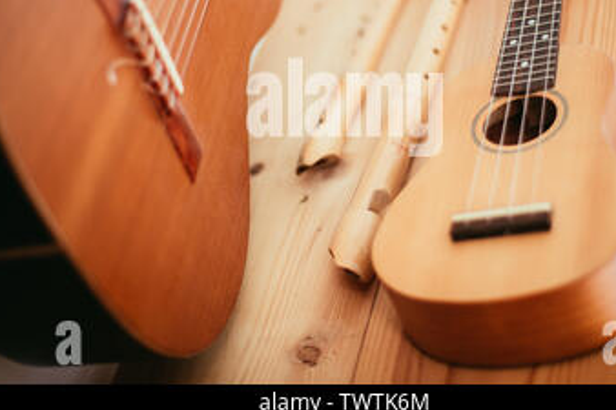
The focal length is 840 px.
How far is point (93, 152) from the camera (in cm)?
50.4
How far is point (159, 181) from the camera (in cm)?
54.9
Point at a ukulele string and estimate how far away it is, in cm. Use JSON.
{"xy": [533, 62], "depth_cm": 63.0}
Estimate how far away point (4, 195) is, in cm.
45.5
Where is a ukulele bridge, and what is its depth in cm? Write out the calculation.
Position in the image: (502, 221)
Edges: (451, 228), (551, 215)
Size in the image = √((551 − 451)² + (228 − 215)²) = 101 px
Real size ≈ 6.4 cm
Depth = focal length × real size / size in the image = 840 × 6.4 / 101 = 53.2 cm
